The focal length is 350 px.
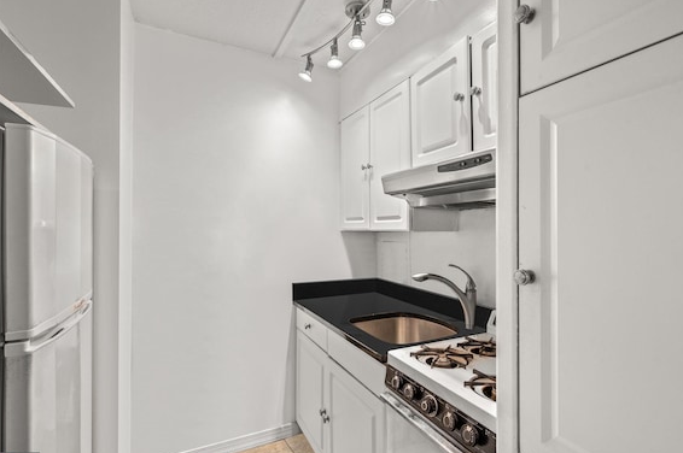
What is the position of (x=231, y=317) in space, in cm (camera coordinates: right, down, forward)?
(-70, 58, 224)

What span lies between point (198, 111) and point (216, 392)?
1.74m

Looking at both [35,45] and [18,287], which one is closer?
[18,287]

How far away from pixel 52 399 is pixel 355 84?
2.20m

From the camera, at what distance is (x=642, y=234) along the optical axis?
58cm

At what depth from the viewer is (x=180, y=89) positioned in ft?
6.88

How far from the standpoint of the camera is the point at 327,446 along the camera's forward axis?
1.85 meters

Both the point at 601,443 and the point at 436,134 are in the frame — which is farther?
the point at 436,134

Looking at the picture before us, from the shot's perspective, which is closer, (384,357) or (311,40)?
(384,357)

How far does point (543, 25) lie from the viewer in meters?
0.74

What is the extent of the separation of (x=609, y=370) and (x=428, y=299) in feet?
4.81

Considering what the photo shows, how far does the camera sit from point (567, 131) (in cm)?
69

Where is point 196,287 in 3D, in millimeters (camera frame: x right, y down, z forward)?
(-885, 371, 2142)

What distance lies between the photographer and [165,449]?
6.77 feet

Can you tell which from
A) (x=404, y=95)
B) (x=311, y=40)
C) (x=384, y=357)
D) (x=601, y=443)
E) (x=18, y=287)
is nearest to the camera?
(x=601, y=443)

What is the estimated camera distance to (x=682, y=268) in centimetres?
53

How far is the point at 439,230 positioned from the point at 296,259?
1.02 meters

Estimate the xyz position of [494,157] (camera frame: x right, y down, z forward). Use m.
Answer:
(0.47, -0.21, 1.07)

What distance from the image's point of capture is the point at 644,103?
0.57 meters

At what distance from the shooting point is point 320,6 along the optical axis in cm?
183

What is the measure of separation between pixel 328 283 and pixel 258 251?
555 millimetres

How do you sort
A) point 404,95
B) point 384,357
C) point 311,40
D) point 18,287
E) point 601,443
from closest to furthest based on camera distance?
1. point 601,443
2. point 18,287
3. point 384,357
4. point 404,95
5. point 311,40

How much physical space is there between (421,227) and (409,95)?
0.67 m
